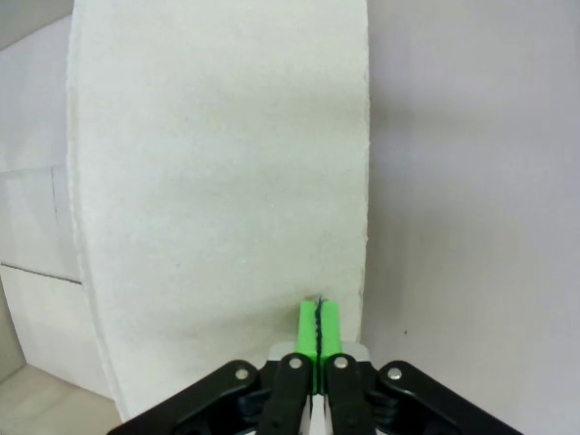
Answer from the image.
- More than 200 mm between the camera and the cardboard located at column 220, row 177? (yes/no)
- no
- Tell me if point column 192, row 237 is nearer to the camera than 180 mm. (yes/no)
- yes
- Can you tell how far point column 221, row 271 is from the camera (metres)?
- 0.139 m
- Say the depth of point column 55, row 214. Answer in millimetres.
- 244 mm
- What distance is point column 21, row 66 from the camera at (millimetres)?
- 224 mm
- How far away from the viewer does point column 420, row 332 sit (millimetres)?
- 208 mm
